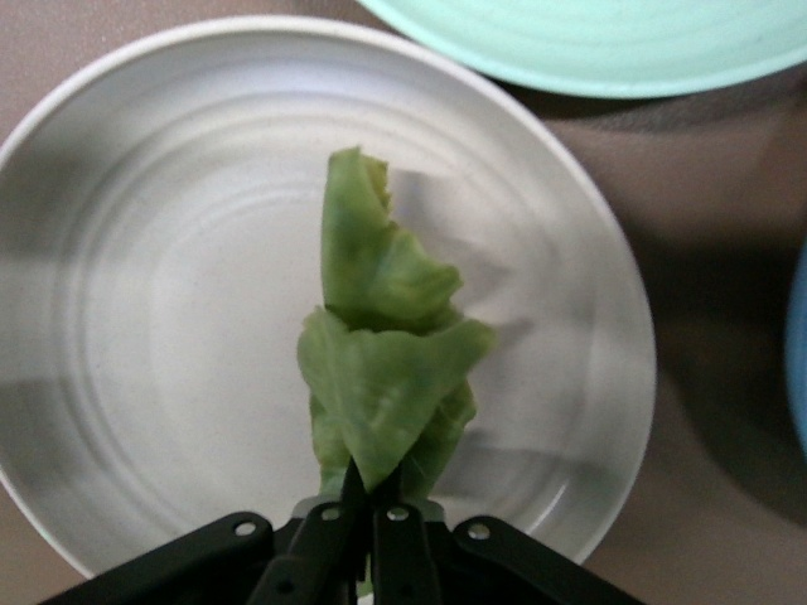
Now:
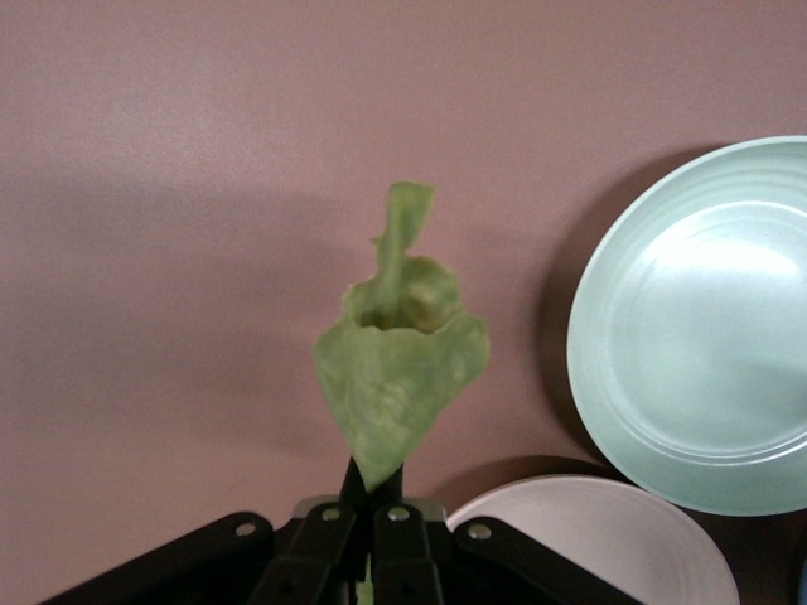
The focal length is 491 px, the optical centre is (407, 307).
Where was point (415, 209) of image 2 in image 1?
moved
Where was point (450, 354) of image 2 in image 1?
moved
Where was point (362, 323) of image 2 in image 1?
moved
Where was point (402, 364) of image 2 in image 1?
moved
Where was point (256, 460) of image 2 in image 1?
out of view
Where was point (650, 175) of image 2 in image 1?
out of view
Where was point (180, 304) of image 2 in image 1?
out of view
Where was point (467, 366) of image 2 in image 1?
moved
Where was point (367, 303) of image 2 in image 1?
moved
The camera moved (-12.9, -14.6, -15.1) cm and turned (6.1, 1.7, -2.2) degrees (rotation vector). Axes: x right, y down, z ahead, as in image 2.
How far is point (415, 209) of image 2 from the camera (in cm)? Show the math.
Match in image 1: it moved, so can't triangulate
Estimated depth ≈ 13.8 cm
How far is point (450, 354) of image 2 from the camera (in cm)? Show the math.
Match in image 1: it moved, so can't triangulate
Estimated depth ≈ 12.8 cm
